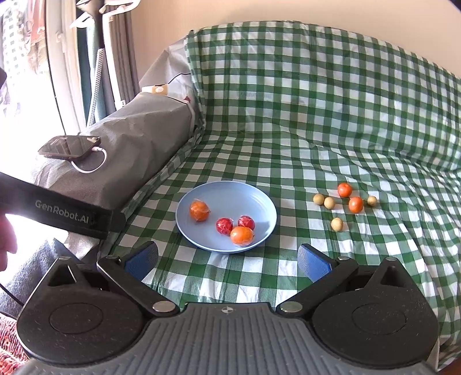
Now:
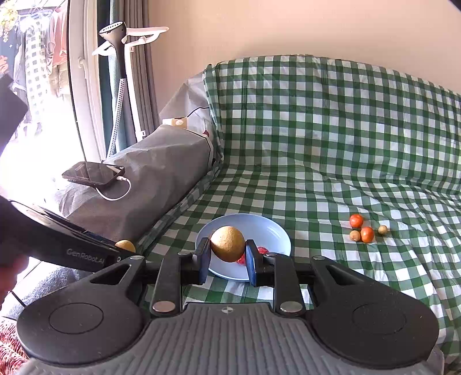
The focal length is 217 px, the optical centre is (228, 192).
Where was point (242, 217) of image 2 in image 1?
[225, 185]
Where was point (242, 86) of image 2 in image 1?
[225, 51]
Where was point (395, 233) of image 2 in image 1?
[384, 205]
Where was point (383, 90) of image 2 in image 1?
[374, 60]
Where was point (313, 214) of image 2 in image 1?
[299, 182]
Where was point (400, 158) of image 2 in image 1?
[390, 129]
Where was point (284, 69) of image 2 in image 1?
[270, 34]
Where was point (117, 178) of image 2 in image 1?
[93, 149]
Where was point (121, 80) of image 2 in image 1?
[99, 50]
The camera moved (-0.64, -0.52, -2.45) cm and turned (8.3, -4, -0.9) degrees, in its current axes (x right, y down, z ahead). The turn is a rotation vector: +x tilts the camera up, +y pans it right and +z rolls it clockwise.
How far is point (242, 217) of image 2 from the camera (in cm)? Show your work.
In image 1: (225, 185)
Lens distortion: small
With the camera's turn undone = (225, 185) rotated by (-8.3, 4, 0.9) degrees = (240, 217)
Shift in x = 240 - 242 = -2 px, too small to triangulate
Depth ~ 51.4 cm
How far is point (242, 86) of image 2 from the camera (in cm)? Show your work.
In image 1: (225, 51)
Lens distortion: too large to triangulate
Depth ~ 73.9 cm
